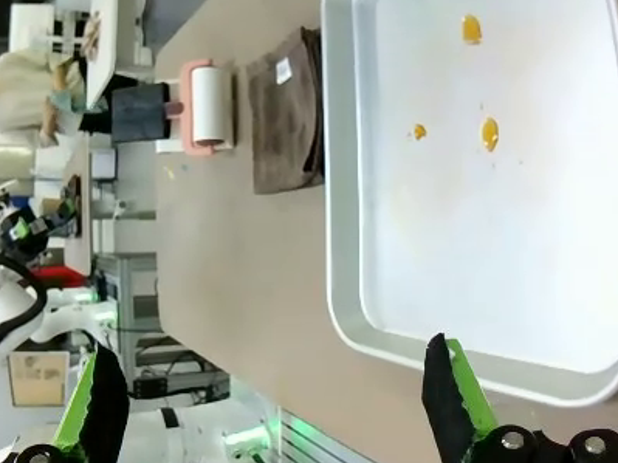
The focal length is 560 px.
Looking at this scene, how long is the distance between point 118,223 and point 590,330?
2815mm

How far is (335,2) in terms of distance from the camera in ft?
1.640

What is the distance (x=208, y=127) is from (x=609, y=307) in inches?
22.57

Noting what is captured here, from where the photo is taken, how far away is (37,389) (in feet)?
9.721

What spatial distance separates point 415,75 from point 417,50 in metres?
0.020

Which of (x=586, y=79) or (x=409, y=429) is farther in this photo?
(x=409, y=429)

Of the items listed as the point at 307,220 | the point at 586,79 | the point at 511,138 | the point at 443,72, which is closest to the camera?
the point at 586,79

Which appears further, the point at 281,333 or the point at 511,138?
the point at 281,333

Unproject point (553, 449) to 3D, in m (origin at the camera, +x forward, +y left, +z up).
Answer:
(0.094, -0.046, -0.041)

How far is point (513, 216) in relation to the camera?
0.356 m

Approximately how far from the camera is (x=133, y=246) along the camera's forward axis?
9.650ft

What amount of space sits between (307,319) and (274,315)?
7.6 cm

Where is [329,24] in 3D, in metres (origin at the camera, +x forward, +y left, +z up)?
(0.501, -0.021, 0.191)

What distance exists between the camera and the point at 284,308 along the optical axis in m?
0.653

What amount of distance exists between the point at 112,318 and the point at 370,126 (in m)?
2.020

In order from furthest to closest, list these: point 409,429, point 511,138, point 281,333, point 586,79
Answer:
point 281,333 > point 409,429 > point 511,138 > point 586,79

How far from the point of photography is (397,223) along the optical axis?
0.465 m

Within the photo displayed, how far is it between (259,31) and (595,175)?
1.683 feet

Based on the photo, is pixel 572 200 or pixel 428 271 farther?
pixel 428 271

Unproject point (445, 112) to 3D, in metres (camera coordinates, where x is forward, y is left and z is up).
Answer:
(0.408, -0.102, 0.087)

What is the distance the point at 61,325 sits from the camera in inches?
87.42

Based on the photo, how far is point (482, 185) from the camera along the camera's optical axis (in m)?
0.380

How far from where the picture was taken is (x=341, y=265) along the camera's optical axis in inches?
19.84
